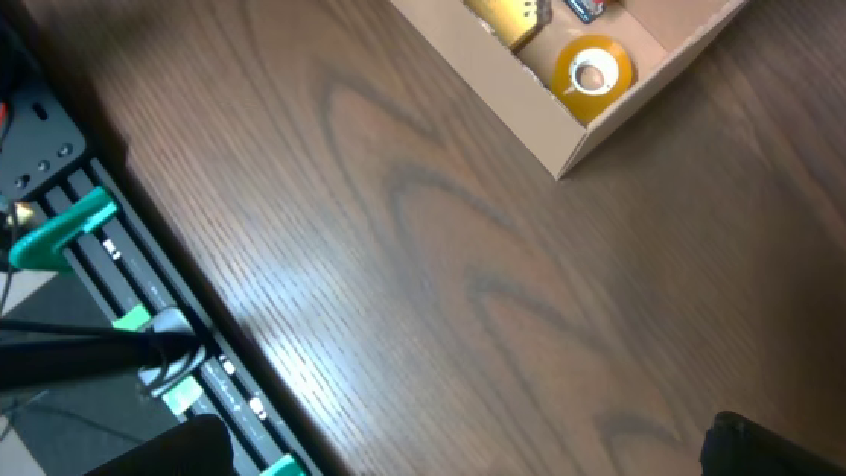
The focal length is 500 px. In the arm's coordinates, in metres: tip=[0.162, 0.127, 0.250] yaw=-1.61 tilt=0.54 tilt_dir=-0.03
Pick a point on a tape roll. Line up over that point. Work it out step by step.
Tape roll: at (594, 66)
Where the gripper would land: (465, 359)
Error right in the picture ≈ 0.095 m
Error up in the picture ≈ 0.213 m
Picture right, in the arm's axes = (cos(yaw), sin(yaw)) = (cos(-1.61), sin(-1.61)) = (-0.039, -0.999)
Picture up, in the arm's axes = (-sin(yaw), cos(yaw)) = (0.999, -0.039)
Move = error right · picture right + error up · picture up = 0.095 · (-0.039, -0.999) + 0.213 · (0.999, -0.039) = (0.209, -0.103) m
New position = tip + move = (0.162, 0.127) + (0.209, -0.103) = (0.371, 0.024) m
Distance to move = √(0.209² + (-0.103)²) = 0.233 m
Lined up before moving (within 0.02 m)? 0.233 ≥ 0.02, so no
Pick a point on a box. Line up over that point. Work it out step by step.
Box: at (665, 29)
Where the gripper would land: (465, 359)
Error right in the picture ≈ 0.151 m
Error up in the picture ≈ 0.246 m
Picture right, in the arm's axes = (cos(yaw), sin(yaw)) = (cos(-1.61), sin(-1.61)) = (-0.039, -0.999)
Picture up, in the arm's axes = (-sin(yaw), cos(yaw)) = (0.999, -0.039)
Move = error right · picture right + error up · picture up = 0.151 · (-0.039, -0.999) + 0.246 · (0.999, -0.039) = (0.240, -0.160) m
New position = tip + move = (0.162, 0.127) + (0.240, -0.160) = (0.402, -0.033) m
Distance to move = √(0.240² + (-0.160)²) = 0.288 m
Lined up before moving (within 0.02 m)? 0.288 ≥ 0.02, so no
